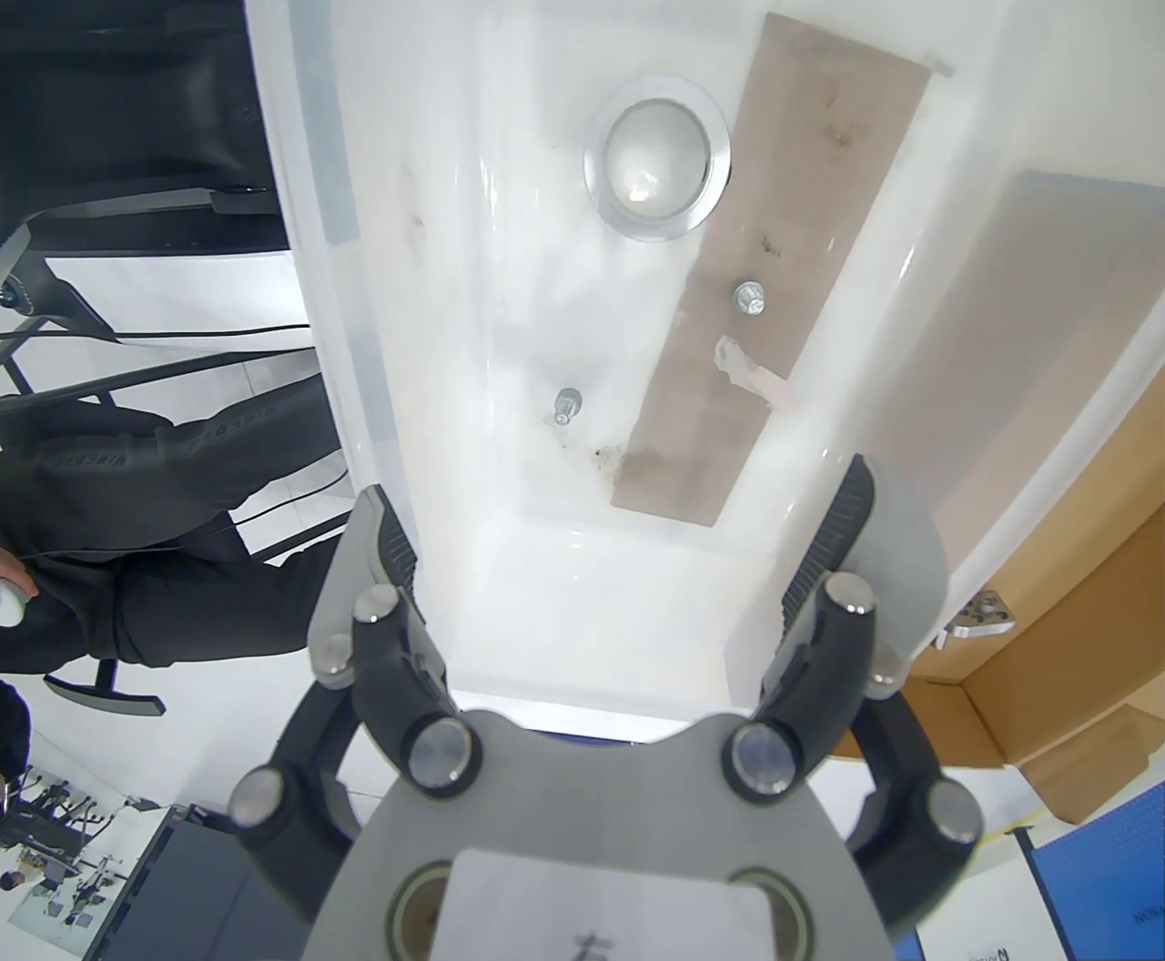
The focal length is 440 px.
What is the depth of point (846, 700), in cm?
6.8
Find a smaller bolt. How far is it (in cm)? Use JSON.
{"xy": [565, 400], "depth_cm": 21.6}
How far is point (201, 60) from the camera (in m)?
0.411
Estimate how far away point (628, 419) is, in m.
0.222
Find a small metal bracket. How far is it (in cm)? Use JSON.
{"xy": [979, 612], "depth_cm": 26.6}
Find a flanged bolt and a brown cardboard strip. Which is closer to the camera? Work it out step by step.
Flanged bolt: pixel (748, 295), depth ≈ 17.8 cm
Brown cardboard strip: pixel (820, 166), depth ≈ 15.7 cm
Compare the depths: 15.7 < 17.8
Closer to the camera: brown cardboard strip
